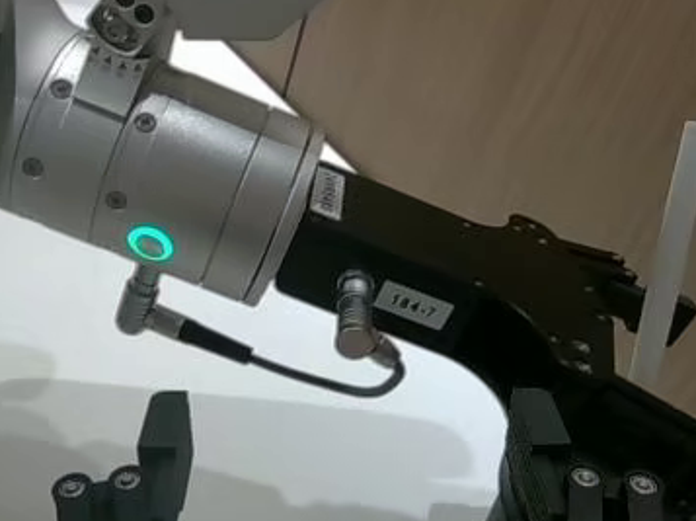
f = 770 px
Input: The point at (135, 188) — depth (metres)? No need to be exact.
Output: approximately 0.20 m
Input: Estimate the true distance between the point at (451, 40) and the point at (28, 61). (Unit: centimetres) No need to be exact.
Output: approximately 35 cm
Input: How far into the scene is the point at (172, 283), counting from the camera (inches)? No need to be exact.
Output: approximately 17 in
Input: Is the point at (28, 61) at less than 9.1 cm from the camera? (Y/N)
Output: N
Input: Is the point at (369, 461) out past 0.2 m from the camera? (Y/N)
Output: Y
